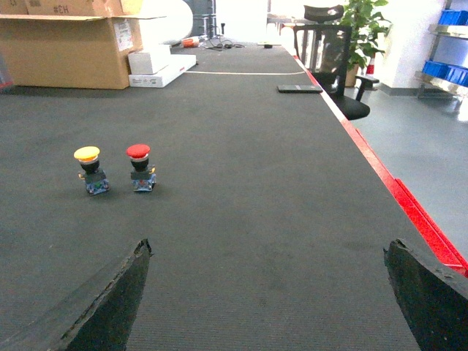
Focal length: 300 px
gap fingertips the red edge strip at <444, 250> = 417 millimetres
